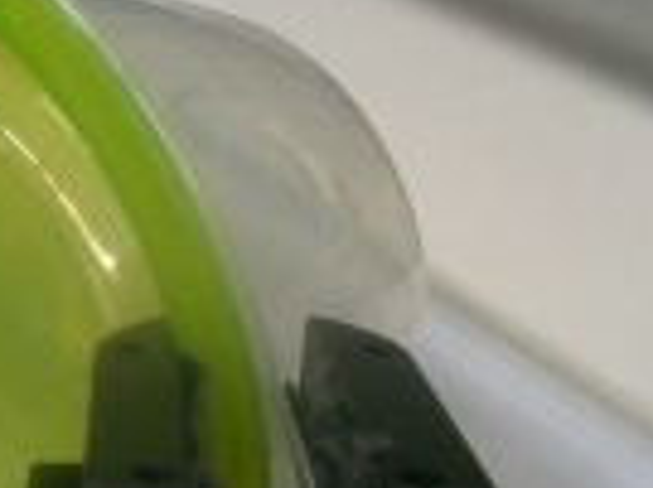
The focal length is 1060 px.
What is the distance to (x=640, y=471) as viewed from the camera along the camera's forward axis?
0.224 m

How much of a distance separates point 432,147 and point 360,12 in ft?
0.198

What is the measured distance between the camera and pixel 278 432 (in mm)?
99

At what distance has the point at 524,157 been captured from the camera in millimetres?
268

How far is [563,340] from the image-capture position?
22.9cm

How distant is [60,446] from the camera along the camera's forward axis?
0.132 metres

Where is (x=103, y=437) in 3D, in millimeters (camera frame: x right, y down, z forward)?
(-17, 15, 79)

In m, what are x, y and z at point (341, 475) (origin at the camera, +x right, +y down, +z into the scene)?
(0.001, 0.018, 0.083)

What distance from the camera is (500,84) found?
0.941 ft

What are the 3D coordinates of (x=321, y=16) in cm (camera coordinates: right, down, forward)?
(-0.3, -6.4, 31.2)

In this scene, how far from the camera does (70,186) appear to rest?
0.113 meters

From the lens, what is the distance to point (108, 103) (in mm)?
97

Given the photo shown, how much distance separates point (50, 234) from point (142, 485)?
0.052 metres

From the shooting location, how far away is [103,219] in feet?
0.365

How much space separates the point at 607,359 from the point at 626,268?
26 mm

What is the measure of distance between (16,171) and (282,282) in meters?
0.034
